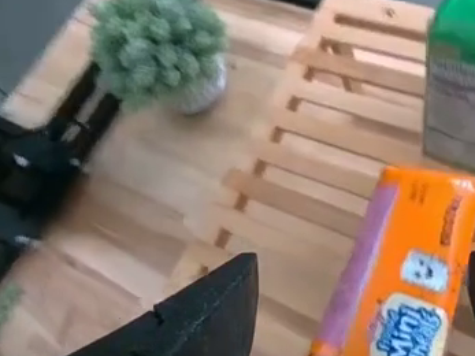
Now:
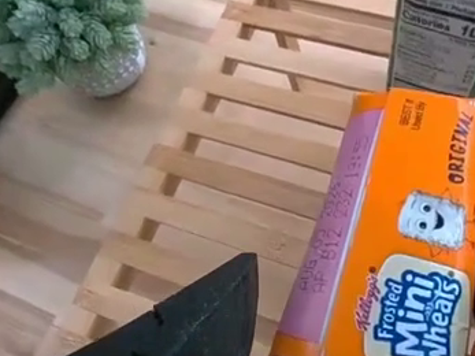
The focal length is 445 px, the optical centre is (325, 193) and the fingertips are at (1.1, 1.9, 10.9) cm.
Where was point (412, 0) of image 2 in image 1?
[437, 77]
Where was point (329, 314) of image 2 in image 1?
[348, 328]
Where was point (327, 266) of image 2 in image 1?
[351, 295]
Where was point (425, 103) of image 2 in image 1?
[428, 184]
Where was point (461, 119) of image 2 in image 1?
[454, 198]
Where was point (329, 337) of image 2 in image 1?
[347, 344]
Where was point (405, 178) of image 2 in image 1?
[408, 239]
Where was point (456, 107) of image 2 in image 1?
[451, 189]
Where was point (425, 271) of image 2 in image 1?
[415, 306]
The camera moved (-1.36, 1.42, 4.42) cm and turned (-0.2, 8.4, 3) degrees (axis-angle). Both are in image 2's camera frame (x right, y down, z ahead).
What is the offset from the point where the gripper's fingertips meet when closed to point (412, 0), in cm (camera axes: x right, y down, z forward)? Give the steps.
Match in image 1: (437, 77)
Lens distortion: small
With the camera's turn undone = (437, 77) rotated by (0.2, -8.4, -3) degrees = (364, 74)
Disparity in y = 74 - 0 = 74 px
Pixels from centre = 74 - 193 = -119 px
Depth = (focal length × move down - pixels from centre × move ahead) / disparity = (445 × 1.42 - (-119) × 4.42) / 74 = (631.9 - (-525.98)) / 74 = 1157.88 / 74 = 15.6 cm
Right of the camera = (x - centre x) × depth / focal length = (412 - 325) × 15.6 / 445 = 3.0 cm
Down from the camera = (y - centre y) × depth / focal length = (0 - 193) × 15.6 / 445 = -6.8 cm
Offset = (right, down, depth) - fingertips = (3.0, -6.8, 15.6) - (1.1, 1.9, 10.9) = (1.9, -8.7, 4.7) cm
Would closing now pinch that exact spot? no
